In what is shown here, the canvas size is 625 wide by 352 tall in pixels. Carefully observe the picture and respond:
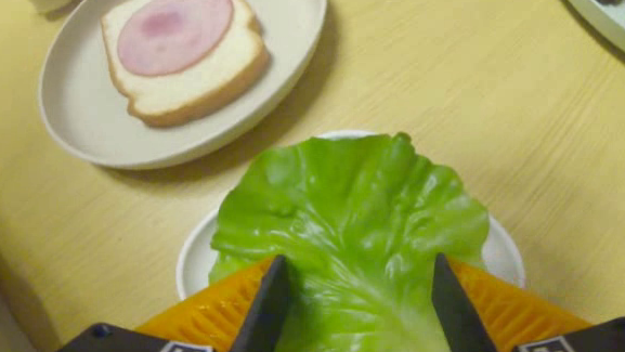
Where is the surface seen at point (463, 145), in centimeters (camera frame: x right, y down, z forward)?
(8.4, -1.8, 18.6)

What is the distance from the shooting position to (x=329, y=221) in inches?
5.86

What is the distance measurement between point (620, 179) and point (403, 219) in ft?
0.495

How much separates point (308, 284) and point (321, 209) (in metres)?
0.038

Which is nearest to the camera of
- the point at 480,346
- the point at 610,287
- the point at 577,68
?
the point at 480,346

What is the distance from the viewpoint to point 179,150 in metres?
0.165

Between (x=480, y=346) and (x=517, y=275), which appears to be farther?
(x=517, y=275)

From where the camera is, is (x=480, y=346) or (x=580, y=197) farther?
(x=580, y=197)

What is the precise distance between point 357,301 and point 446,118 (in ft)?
0.415

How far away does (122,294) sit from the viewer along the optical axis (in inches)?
6.90

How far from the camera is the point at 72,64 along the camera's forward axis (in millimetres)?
211

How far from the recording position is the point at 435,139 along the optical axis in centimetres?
19.0

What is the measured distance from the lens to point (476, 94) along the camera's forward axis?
193 mm

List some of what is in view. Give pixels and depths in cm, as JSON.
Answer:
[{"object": "round yellow table", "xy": [444, 39], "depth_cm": 20.8}, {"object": "small white plate", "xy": [506, 258], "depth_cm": 15.0}, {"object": "green lettuce leaf", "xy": [352, 234], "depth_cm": 14.5}]

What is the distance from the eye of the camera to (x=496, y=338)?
0.083 meters

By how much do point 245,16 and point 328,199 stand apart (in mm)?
140

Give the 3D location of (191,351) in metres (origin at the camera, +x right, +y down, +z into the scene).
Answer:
(-0.034, 0.055, 0.081)

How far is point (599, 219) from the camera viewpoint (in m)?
0.157
